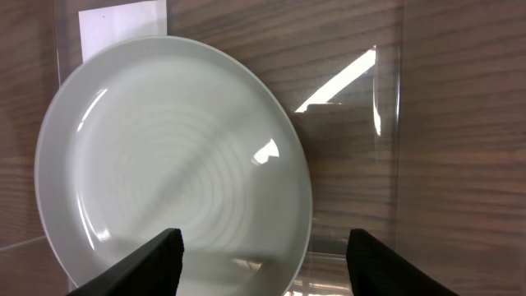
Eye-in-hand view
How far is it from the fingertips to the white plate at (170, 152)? approx. 0.104 meters
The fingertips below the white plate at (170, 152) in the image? yes
